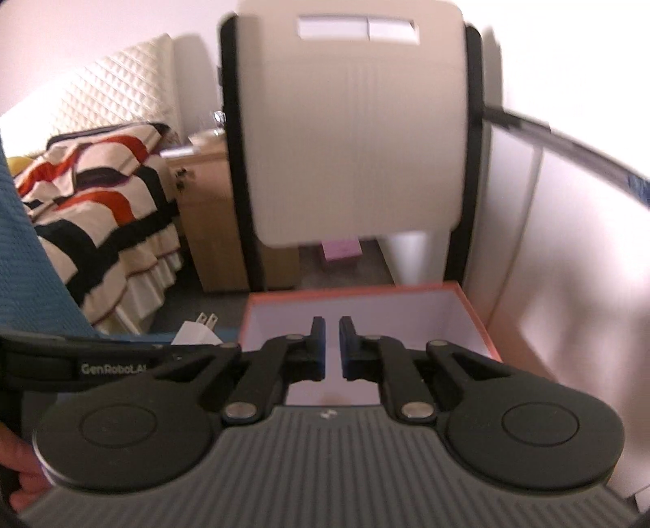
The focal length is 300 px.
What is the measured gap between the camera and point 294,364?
0.089 metres

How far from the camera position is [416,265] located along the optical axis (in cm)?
86.2

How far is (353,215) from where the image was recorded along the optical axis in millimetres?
408

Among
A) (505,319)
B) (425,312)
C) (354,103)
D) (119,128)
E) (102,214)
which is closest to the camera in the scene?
(354,103)

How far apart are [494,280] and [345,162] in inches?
10.80

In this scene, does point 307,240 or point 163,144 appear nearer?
point 307,240

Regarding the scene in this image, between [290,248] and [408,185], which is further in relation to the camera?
[290,248]

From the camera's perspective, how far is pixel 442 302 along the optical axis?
0.438 m

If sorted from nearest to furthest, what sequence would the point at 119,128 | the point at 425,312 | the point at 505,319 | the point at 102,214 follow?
the point at 505,319 → the point at 425,312 → the point at 102,214 → the point at 119,128

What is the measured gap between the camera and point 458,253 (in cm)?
46.2

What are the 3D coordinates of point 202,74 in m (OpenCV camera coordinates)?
(-0.564, -0.782, 1.058)

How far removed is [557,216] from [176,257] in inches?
44.87

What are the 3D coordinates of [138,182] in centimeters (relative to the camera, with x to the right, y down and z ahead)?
(-62.6, -22.9, 80.9)

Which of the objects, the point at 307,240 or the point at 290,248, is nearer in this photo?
the point at 307,240

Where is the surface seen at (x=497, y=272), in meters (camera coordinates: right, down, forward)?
(0.241, 0.029, 0.391)

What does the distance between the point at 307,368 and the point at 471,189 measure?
402 millimetres

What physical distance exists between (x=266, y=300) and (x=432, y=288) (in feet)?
0.796

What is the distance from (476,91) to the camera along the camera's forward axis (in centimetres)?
33.8

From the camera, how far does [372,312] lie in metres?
0.443

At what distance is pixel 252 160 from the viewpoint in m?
0.348

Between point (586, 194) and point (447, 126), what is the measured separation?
0.210 meters

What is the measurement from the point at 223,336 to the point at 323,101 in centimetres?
40.7

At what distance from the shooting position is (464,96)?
0.345m
